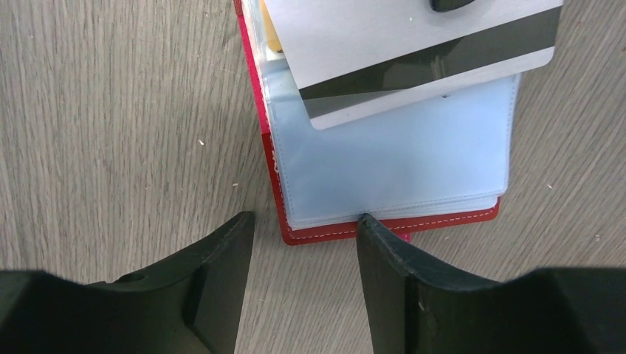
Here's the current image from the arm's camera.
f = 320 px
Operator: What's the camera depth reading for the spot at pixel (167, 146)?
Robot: 5.3 inches
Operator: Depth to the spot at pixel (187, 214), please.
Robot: 5.9 inches
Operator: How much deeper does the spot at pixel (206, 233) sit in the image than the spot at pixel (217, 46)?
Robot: 1.4 inches
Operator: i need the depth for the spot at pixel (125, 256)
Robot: 6.2 inches
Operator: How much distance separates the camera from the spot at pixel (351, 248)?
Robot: 6.4 inches
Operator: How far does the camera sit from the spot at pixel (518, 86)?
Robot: 5.1 inches
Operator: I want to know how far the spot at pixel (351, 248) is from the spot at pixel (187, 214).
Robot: 3.2 inches
